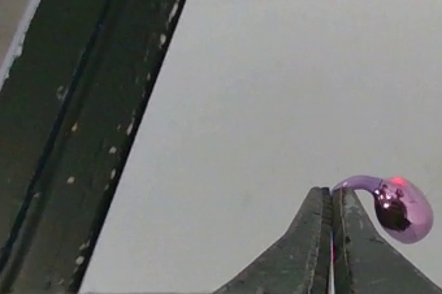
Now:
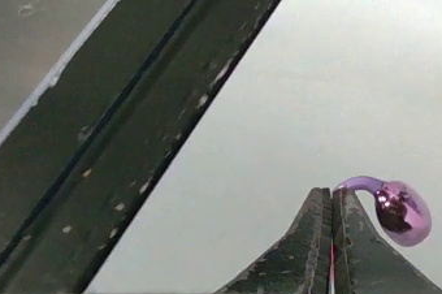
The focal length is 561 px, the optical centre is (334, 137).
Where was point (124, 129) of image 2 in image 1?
[97, 81]
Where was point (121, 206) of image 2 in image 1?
[114, 149]
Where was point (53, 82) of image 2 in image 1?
[19, 52]
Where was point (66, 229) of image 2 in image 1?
[70, 180]
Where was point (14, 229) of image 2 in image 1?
[24, 190]
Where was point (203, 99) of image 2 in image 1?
[162, 38]
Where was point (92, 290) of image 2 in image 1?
[109, 225]
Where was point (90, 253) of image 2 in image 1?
[97, 194]
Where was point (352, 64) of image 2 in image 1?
out of view
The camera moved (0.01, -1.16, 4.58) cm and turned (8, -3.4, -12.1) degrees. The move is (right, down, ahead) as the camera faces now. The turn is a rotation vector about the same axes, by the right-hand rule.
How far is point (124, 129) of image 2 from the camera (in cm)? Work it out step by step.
Match in image 1: (97, 81)
Lens distortion: small
With the camera's turn undone = (97, 81) rotated by (-8, 3.4, 12.1) degrees = (145, 116)
Disparity in x = 145 - 124 = 21 px
Pixels from centre = 145 - 334 = -189 px
Depth = (focal length * move right - pixels from centre * move ahead) / disparity = (561 * 0.01 - (-189) * 4.58) / 21 = (5.61 - (-865.62)) / 21 = 871.23 / 21 = 41.5 cm
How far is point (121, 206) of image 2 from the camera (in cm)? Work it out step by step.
Match in image 1: (114, 149)
Lens distortion: small
With the camera's turn undone = (114, 149) rotated by (-8, 3.4, 12.1) degrees = (144, 184)
Disparity in x = 144 - 121 = 23 px
Pixels from centre = 144 - 334 = -190 px
Depth = (focal length * move right - pixels from centre * move ahead) / disparity = (561 * 0.01 - (-190) * 4.58) / 23 = (5.61 - (-870.2)) / 23 = 875.81 / 23 = 38.1 cm
